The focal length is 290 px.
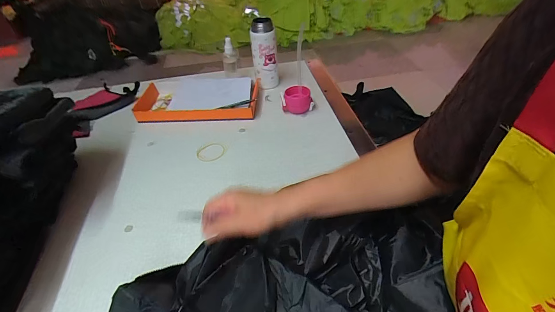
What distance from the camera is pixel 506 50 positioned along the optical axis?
0.687 ft

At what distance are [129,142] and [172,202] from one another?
252 millimetres

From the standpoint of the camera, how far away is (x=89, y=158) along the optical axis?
672mm

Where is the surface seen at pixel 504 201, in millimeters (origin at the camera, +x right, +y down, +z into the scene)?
(165, 33, 212)

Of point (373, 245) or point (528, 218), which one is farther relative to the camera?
point (373, 245)

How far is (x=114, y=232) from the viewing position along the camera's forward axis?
20.36 inches

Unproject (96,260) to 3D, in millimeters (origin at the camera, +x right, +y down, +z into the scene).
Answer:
(-297, 171, 480)

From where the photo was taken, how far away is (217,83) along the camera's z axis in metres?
0.812

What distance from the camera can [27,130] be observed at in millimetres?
458

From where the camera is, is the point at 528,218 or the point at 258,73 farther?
the point at 258,73

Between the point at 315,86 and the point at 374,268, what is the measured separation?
66.1cm

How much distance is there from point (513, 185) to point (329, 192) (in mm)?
192

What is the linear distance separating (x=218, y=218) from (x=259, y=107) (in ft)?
1.527

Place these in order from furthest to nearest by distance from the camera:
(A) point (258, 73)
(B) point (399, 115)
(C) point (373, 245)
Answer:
(B) point (399, 115) > (A) point (258, 73) > (C) point (373, 245)

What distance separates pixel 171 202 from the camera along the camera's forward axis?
564 millimetres

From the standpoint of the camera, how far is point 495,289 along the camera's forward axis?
211 millimetres

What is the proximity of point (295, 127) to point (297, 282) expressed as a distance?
0.410 m

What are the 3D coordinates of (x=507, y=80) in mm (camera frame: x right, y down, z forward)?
(163, -54, 207)

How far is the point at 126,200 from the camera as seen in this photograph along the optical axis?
0.573m

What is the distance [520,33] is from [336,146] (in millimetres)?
473

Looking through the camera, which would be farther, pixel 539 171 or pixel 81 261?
pixel 81 261

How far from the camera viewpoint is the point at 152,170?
0.629 m

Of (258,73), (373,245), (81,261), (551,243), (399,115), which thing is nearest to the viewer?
(551,243)
